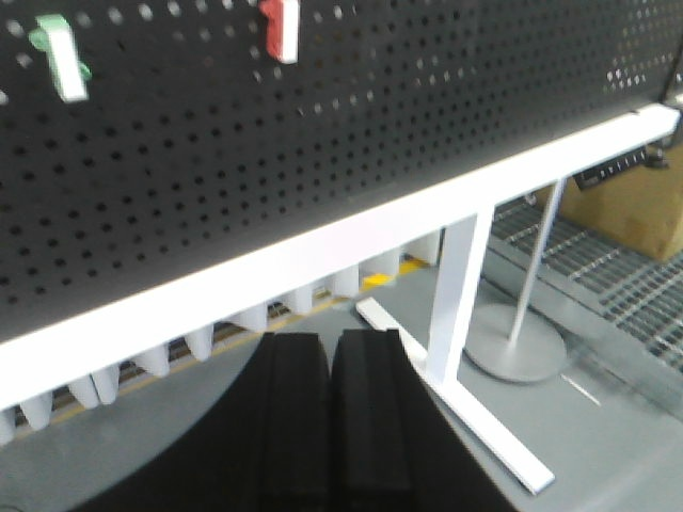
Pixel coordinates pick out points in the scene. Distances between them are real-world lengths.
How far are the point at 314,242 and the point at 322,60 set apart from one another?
5.89 inches

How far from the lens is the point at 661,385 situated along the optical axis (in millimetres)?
1282

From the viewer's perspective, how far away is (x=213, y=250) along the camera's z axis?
0.397 meters

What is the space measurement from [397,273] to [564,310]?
50.4cm

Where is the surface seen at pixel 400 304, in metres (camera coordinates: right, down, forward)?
(0.217, 0.218, 1.609)

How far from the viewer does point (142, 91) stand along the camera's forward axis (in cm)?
30.6

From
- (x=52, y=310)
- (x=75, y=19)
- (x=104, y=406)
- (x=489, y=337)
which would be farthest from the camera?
(x=489, y=337)

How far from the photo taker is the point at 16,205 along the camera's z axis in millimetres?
301

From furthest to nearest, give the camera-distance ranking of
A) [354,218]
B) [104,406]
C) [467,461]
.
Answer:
[104,406]
[354,218]
[467,461]

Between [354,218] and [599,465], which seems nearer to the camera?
[354,218]

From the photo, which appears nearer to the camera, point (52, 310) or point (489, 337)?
point (52, 310)

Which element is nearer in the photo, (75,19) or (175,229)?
(75,19)

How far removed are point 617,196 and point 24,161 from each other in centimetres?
151.0

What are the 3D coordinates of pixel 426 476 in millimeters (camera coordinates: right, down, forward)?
(13, 32, 70)

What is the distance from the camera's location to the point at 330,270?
44.4 cm

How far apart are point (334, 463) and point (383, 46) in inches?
14.05

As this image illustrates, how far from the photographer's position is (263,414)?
3.22 inches

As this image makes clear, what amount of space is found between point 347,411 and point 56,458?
1339 millimetres

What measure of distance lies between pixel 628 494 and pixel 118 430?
1135 millimetres

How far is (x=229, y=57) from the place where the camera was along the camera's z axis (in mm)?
325

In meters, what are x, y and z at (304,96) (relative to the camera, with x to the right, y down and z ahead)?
(-0.018, -0.097, 0.371)

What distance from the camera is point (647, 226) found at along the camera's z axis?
4.661ft

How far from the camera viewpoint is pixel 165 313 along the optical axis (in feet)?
1.254
